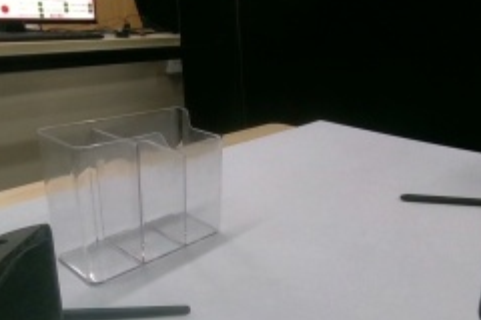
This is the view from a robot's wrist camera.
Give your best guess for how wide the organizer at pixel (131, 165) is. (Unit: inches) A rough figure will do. 5 inches.
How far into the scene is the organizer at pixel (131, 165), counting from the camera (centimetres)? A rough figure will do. 29 centimetres.
